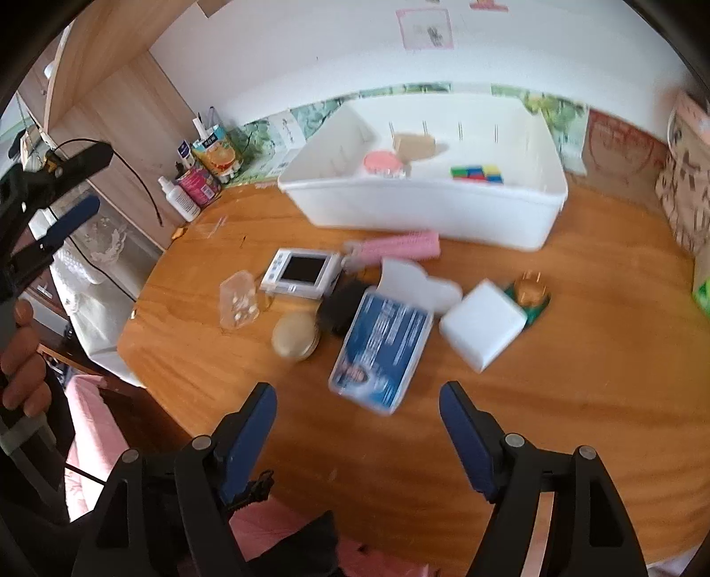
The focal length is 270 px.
In this image, the depth of pixel [314, 270] is roughly 11 inches.
The camera sees pixel [390, 517] at a depth of 7 inches.
Seen from the camera, pixel [225, 389] lies at a depth of 11 inches.
The distance from the camera to pixel [183, 129] is 17 inches.
